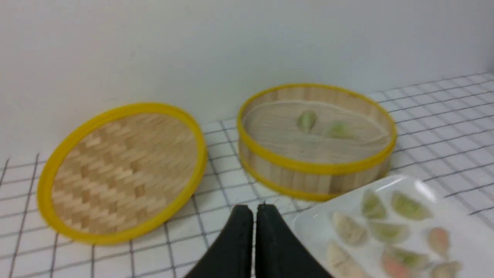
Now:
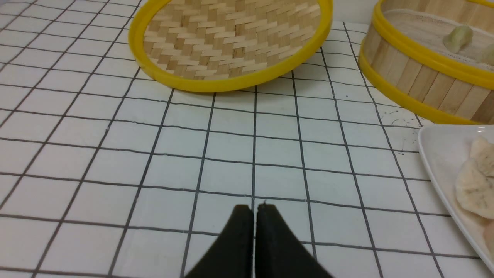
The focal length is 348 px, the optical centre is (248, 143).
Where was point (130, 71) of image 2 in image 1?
[49, 240]
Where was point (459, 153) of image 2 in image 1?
[324, 227]
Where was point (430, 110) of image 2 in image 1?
[298, 193]
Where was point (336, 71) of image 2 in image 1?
[224, 176]
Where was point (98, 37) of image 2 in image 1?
[8, 212]
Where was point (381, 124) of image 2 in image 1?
hidden
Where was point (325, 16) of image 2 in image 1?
[202, 144]
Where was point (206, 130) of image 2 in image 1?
[130, 277]
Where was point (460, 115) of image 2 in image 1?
[320, 192]
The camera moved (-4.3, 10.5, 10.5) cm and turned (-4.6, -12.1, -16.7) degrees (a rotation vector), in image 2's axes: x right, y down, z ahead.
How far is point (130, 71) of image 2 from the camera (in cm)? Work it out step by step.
Match in image 1: (49, 240)
Lens distortion: small
With the camera's turn undone = (49, 240) rotated by (4.6, 12.1, 16.7) degrees = (125, 159)
Parallax in y = 159 - 71 = 88 px
Pixels from centre = 159 - 143 = 16 px
Depth = (focal length × move down - pixels from centre × move ahead) / parallax = (348 × 10.5 - 16 × 10.5) / 88 = (3654 - 168) / 88 = 3486 / 88 = 39.6 cm
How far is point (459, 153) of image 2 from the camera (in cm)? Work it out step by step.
Match in image 1: (324, 227)
Lens distortion: small
With the camera's turn undone = (324, 227) rotated by (4.6, 12.1, 16.7) degrees = (377, 232)
Parallax in x = 377 - 459 = -82 px
Pixels from centre = 377 - 248 = 129 px
Depth = (focal length × move right - pixels from centre × move ahead) / parallax = (348 × (-4.3) - 129 × 10.5) / (-82) = (-1496.4 - 1354.5) / (-82) = -2850.9 / (-82) = 34.8 cm
